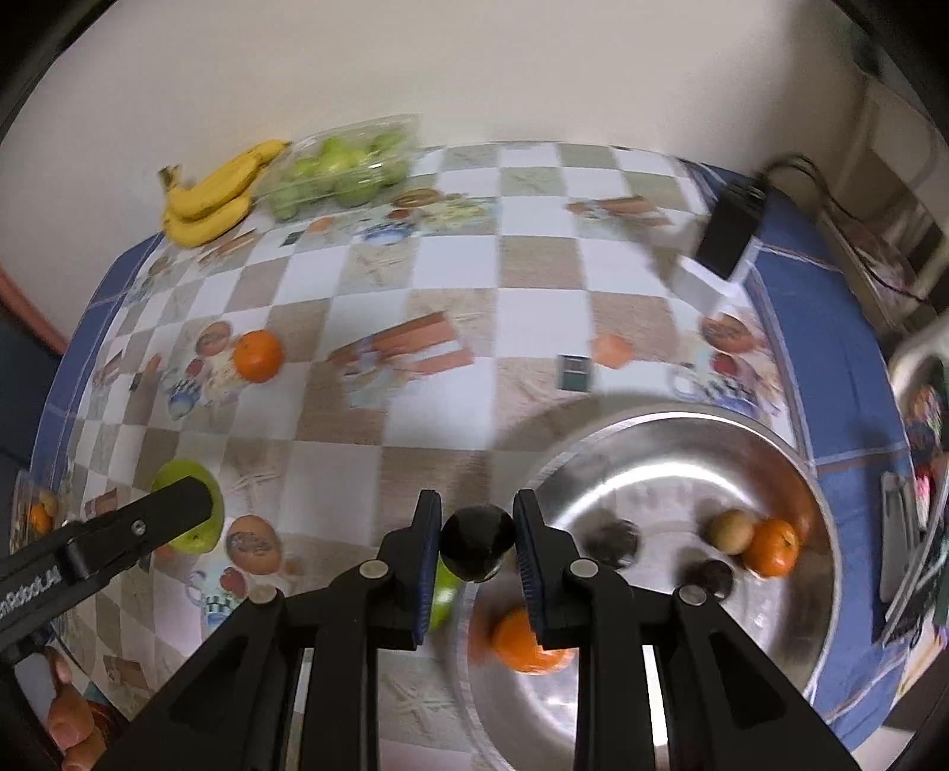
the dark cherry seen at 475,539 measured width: 2.1 cm
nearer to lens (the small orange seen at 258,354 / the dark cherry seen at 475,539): the dark cherry
